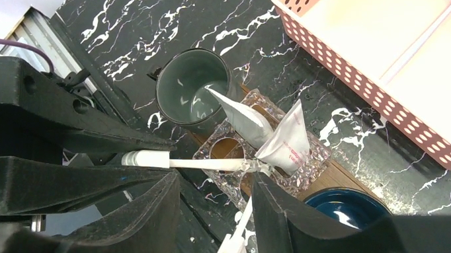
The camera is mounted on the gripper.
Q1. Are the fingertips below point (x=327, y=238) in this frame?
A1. no

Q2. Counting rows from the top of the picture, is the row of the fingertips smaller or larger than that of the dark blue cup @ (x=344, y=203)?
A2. smaller

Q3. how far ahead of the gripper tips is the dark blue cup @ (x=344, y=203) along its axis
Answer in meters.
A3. 0.043 meters

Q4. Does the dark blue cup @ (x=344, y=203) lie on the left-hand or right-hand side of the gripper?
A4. right

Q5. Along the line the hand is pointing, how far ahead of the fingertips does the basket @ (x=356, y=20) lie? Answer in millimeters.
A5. 282 millimeters

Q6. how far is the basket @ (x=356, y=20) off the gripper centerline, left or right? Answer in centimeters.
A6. 19.4 centimeters right

